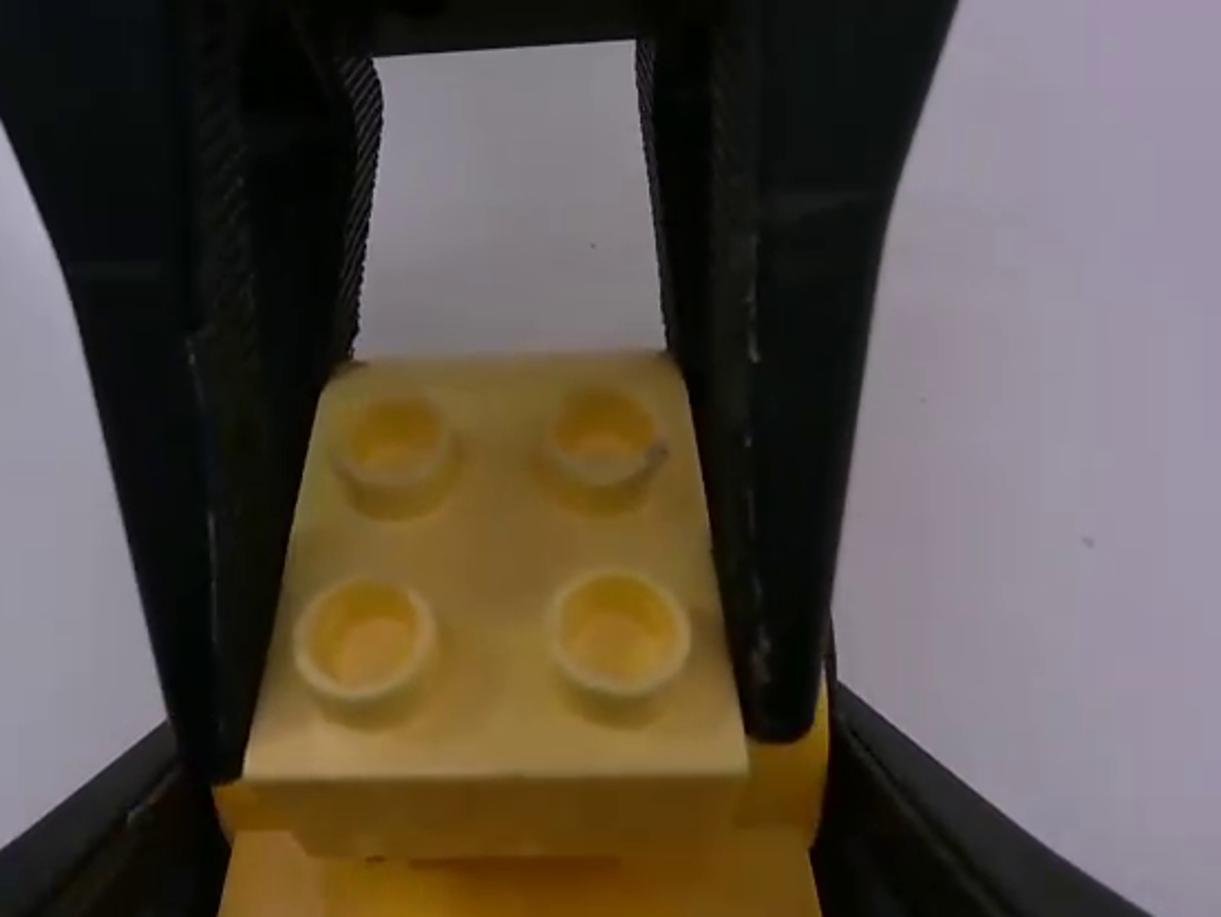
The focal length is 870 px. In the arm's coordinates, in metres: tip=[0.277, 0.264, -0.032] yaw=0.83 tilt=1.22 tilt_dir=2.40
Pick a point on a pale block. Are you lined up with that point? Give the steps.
Pale block: pixel (497, 560)
Spot straight below the gripper: (523, 734)
Error right in the picture ~ -0.001 m
Error up in the picture ~ -0.001 m
Picture right, in the arm's axes = (cos(yaw), sin(yaw)) = (cos(0.83), sin(0.83)) = (0.675, 0.738)
Picture up, in the arm's axes = (-sin(yaw), cos(yaw)) = (-0.738, 0.675)
Move = error right * picture right + error up * picture up = -0.001 * (0.675, 0.738) + (-0.001) * (-0.738, 0.675) = (0.000, -0.001) m
New position = tip + move = (0.277, 0.264) + (0.000, -0.001) = (0.277, 0.263) m
Length of the move = sqrt(0.000**2 + (-0.001)**2) = 0.001 m
Lined up (within 0.02 m)? 0.001 < 0.02, so yes
